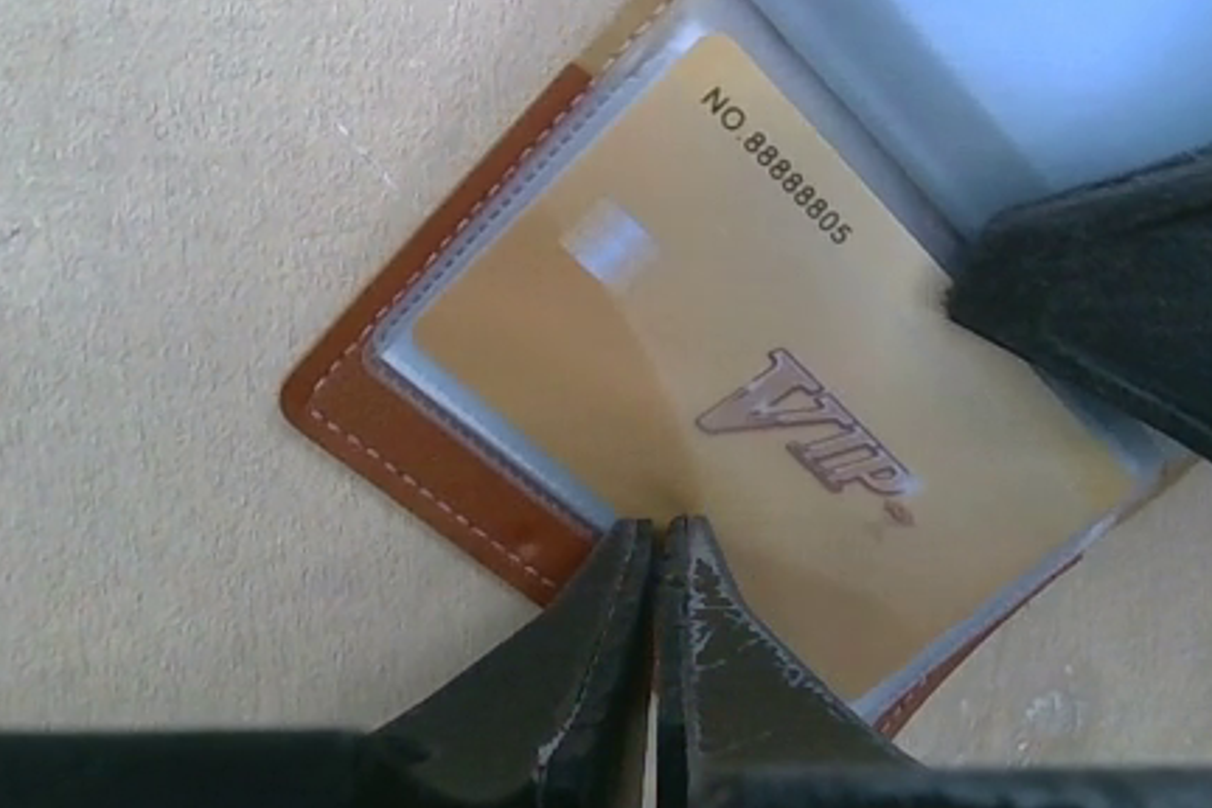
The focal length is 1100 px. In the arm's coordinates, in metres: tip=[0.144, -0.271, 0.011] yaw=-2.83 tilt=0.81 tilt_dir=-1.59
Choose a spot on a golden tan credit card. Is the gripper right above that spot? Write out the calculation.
Golden tan credit card: at (708, 324)
Going straight down, the gripper lands at: (642, 530)
Error right in the image ≈ 0.004 m
Error up in the image ≈ 0.030 m
Image right, in the arm's axes = (cos(yaw), sin(yaw)) = (cos(-2.83), sin(-2.83)) = (-0.952, -0.307)
Image up, in the arm's axes = (-sin(yaw), cos(yaw)) = (0.307, -0.952)
Move = error right * image right + error up * image up = 0.004 * (-0.952, -0.307) + 0.030 * (0.307, -0.952) = (0.005, -0.030) m
Goal = tip + move = (0.144, -0.271) + (0.005, -0.030) = (0.149, -0.301) m
Distance to move = sqrt(0.005^2 + (-0.030)^2) = 0.030 m
Lined up (within 0.02 m)? 0.030 >= 0.02, so no
